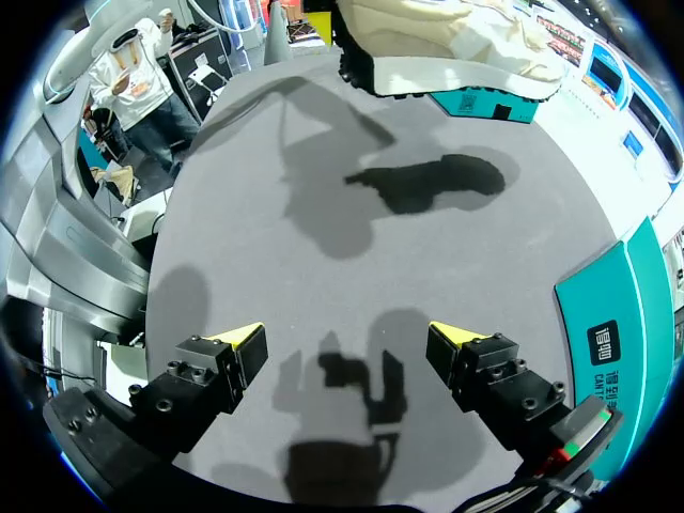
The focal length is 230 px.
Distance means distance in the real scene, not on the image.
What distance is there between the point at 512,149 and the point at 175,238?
669 millimetres

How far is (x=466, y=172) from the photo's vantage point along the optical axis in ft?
1.060

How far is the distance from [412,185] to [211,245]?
1.011 feet

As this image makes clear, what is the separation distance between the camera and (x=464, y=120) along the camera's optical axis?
0.400 meters

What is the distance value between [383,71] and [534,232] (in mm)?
318

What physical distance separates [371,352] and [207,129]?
2.032ft

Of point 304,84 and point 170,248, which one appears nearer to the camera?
point 170,248

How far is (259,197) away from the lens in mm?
325

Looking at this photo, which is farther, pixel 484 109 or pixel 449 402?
pixel 484 109

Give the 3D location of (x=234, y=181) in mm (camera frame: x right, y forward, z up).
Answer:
(-194, 348, 112)

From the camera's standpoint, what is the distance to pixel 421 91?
0.146 m

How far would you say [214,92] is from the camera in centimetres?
145.9

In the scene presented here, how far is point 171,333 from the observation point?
0.229 meters

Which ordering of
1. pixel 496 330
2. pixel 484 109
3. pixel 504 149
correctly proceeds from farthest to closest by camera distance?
pixel 484 109 > pixel 504 149 > pixel 496 330

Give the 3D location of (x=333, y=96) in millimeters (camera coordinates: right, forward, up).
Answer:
(-31, 464, 360)

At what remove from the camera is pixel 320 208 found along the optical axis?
12.01 inches

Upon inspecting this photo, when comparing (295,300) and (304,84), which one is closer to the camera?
(295,300)

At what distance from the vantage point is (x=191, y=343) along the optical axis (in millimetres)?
64

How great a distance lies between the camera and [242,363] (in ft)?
0.245

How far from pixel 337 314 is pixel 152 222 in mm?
828

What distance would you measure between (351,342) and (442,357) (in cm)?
14.9

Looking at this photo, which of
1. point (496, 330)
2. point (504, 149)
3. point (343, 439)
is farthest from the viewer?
point (504, 149)

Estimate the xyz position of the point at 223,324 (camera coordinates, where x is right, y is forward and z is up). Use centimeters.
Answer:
(-15.1, 23.7, -9.7)
